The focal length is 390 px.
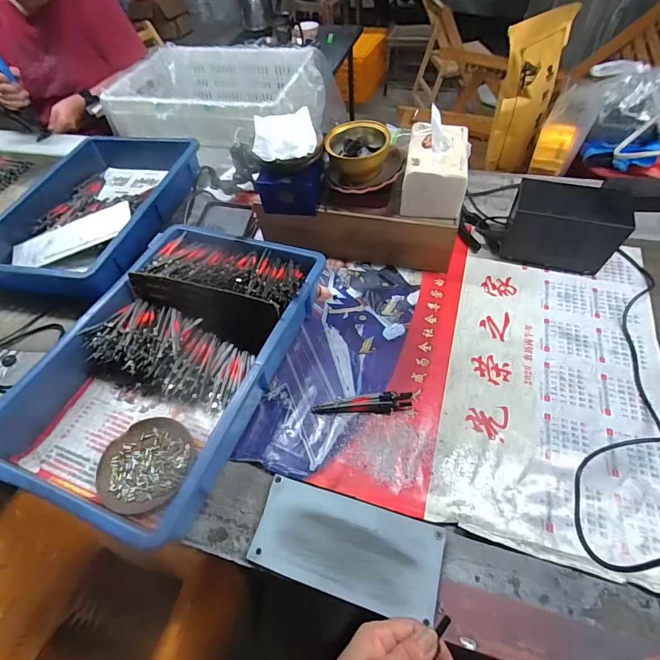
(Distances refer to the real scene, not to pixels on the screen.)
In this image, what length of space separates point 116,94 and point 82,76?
0.17m

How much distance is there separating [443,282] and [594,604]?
451mm

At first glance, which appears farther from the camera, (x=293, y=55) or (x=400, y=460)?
(x=293, y=55)

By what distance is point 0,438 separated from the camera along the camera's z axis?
47.5 centimetres

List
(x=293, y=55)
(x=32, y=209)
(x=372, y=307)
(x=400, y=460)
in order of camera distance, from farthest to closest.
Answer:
(x=293, y=55), (x=32, y=209), (x=372, y=307), (x=400, y=460)

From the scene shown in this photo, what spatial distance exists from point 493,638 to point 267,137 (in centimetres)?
69.0

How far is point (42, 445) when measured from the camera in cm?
51.6

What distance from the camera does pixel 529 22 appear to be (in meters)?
0.77

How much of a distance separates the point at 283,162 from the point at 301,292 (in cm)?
19.5

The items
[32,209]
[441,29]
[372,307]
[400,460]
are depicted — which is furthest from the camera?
[441,29]

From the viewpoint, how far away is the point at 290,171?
586 millimetres

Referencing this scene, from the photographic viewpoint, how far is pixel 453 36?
2040 millimetres

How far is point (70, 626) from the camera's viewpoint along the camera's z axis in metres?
0.72

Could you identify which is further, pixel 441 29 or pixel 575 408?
pixel 441 29

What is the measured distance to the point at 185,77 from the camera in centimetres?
124.7

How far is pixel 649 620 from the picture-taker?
36.9 centimetres

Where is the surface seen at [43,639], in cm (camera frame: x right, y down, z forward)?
(-52.0, 56.0, 70.7)

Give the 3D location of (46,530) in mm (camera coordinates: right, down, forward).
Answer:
(-486, 343, 668)

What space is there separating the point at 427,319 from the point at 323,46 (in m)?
1.82

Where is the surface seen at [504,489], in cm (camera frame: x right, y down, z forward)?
(20.1, 18.4, 44.9)

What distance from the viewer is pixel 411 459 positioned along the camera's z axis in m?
0.48

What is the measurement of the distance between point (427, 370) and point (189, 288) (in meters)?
0.37

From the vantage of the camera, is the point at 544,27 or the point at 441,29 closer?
the point at 544,27
